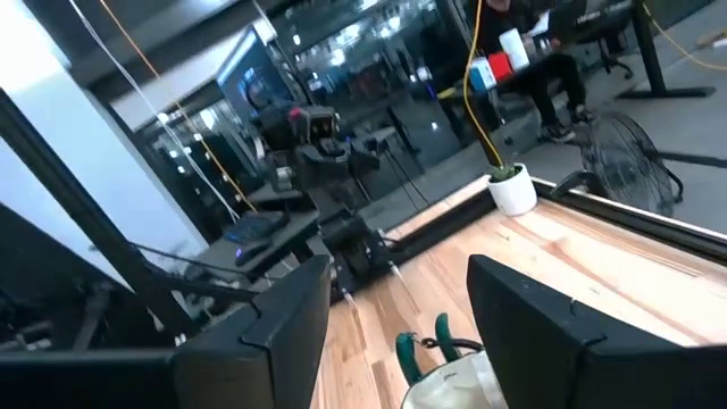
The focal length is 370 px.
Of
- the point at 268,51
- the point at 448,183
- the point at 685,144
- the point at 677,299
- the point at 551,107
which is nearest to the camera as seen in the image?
the point at 677,299

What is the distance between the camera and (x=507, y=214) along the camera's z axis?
0.703 metres

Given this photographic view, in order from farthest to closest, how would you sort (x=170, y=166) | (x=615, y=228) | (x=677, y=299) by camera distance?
(x=170, y=166), (x=615, y=228), (x=677, y=299)

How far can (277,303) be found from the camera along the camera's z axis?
73 mm

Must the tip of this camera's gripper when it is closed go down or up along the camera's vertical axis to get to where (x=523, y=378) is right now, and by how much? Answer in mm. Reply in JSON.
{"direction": "down", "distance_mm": 19}

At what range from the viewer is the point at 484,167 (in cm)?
324.7

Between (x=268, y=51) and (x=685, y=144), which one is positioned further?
(x=685, y=144)

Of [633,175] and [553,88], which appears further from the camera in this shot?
[553,88]

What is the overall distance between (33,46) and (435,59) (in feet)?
11.937

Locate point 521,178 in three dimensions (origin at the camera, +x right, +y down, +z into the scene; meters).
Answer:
(0.274, -0.046, 0.667)

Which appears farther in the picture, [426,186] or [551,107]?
[426,186]

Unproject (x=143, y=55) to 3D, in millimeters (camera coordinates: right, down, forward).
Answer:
(-2111, -1382, 3381)

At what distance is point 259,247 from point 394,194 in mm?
2800

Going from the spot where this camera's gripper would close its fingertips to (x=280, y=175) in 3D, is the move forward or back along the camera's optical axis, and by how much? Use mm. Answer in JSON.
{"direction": "forward", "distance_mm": 400}

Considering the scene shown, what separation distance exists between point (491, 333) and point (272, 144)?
534mm

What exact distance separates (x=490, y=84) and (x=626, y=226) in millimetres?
1918

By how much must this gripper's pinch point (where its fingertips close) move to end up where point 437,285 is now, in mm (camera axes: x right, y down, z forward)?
(103, 120, 514)

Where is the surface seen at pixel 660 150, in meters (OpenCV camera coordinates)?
(1.717, -0.317, 2.161)

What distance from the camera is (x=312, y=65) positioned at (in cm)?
368.0

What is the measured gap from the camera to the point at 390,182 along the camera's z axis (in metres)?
3.988

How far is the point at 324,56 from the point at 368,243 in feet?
10.960

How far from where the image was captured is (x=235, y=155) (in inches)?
149.56

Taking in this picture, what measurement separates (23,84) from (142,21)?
1.125 m

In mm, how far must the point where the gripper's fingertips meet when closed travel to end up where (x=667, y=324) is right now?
399

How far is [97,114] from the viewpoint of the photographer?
3422mm

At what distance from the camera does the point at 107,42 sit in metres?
3.288

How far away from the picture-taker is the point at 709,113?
2250 mm
